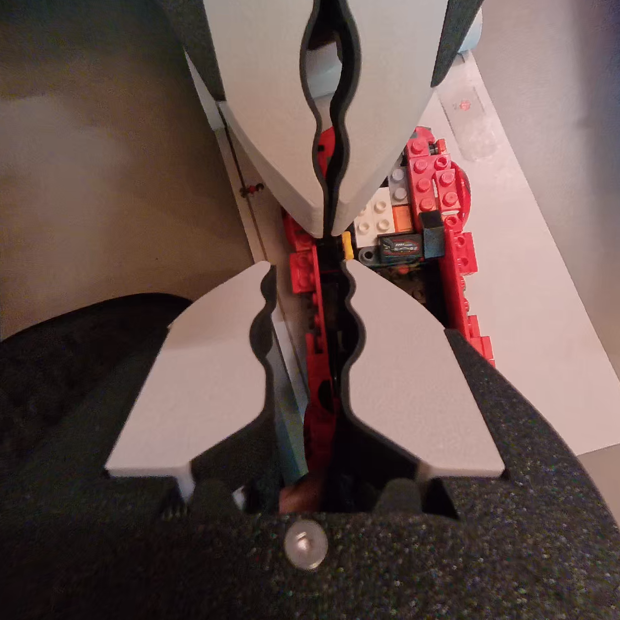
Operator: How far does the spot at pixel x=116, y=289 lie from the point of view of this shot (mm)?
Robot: 170
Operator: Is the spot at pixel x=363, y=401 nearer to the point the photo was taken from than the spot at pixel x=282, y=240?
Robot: yes
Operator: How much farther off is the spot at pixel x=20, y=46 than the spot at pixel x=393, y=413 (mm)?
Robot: 113
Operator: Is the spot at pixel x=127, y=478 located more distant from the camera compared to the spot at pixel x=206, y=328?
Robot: no
